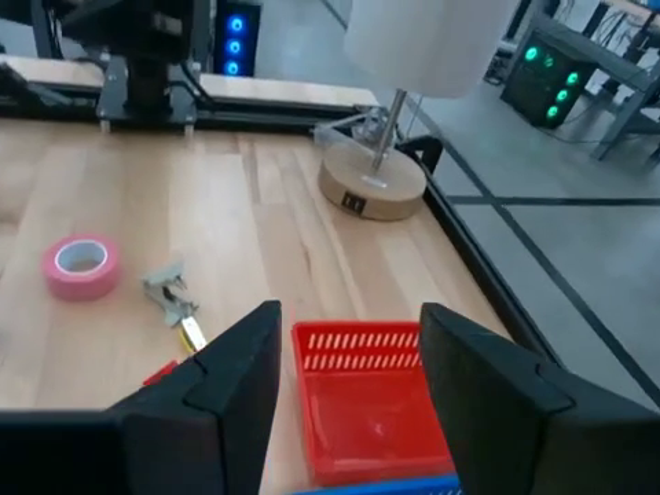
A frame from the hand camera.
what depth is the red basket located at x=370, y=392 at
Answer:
37.8 centimetres.
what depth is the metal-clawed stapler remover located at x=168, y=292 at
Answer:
39.2 centimetres.
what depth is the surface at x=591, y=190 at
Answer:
271.5 centimetres.
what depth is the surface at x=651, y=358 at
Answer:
174.2 centimetres.
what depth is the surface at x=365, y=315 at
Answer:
44.1 centimetres.
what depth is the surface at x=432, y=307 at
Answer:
10.3 centimetres.
